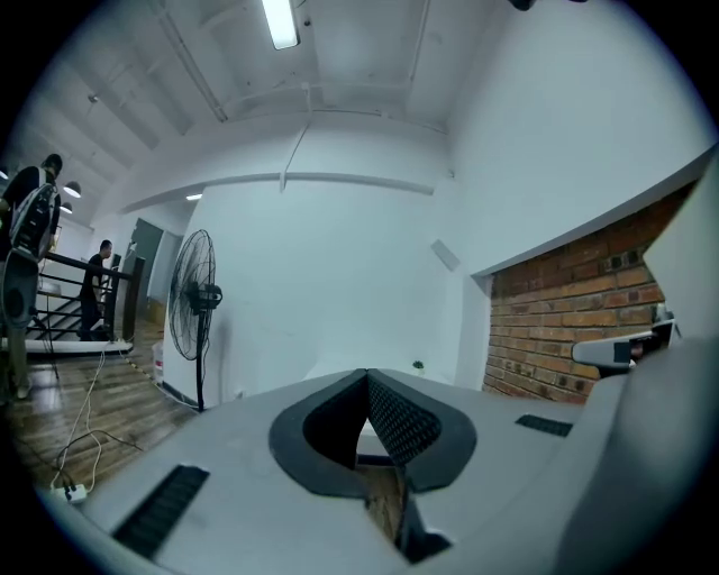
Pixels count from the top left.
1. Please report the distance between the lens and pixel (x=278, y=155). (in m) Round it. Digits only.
1.19
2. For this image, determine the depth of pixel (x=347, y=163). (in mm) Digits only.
1171
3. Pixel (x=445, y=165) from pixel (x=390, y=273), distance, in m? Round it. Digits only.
1.12
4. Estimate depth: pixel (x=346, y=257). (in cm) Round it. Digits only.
110
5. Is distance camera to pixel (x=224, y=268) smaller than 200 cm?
Yes
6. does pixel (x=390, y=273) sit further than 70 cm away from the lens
Yes
